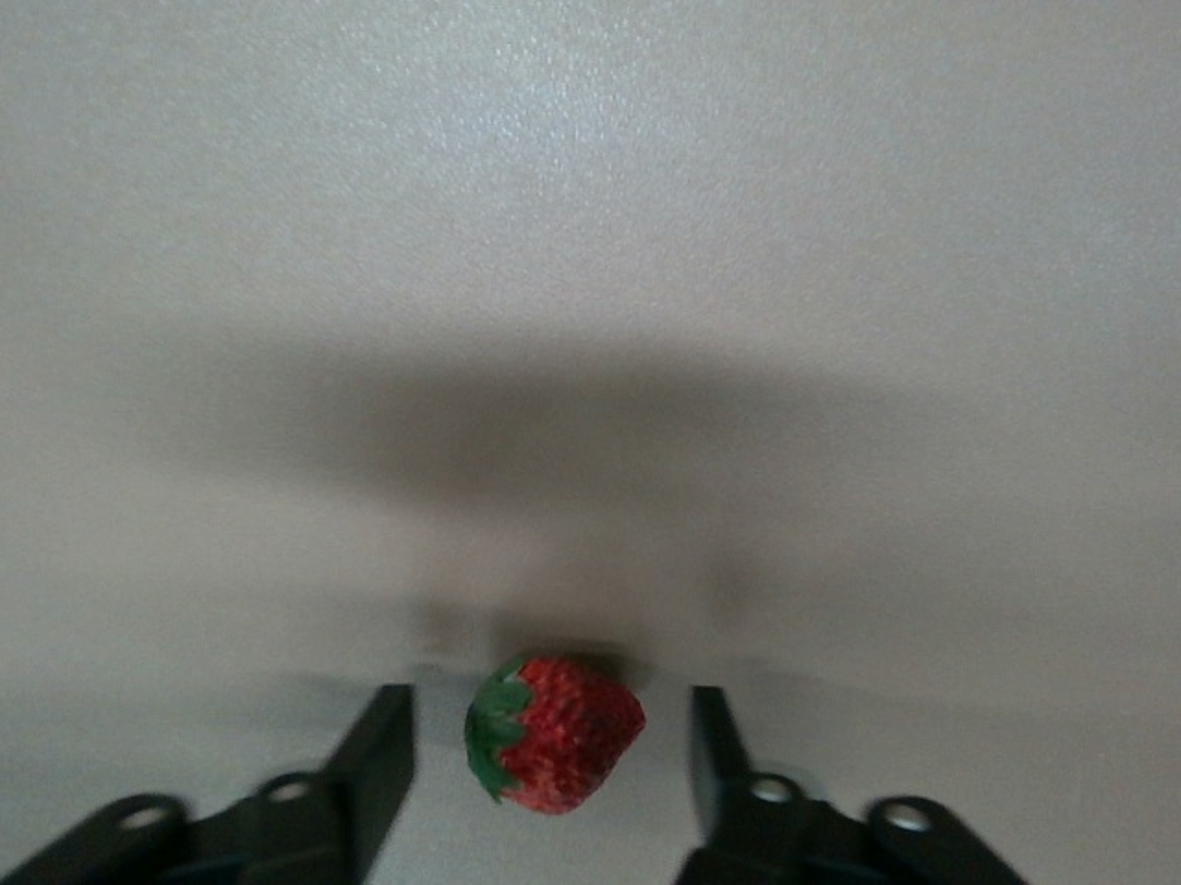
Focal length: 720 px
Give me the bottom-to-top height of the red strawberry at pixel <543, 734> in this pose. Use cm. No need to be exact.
About 3 centimeters.
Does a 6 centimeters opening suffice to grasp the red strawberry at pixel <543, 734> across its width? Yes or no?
Yes.
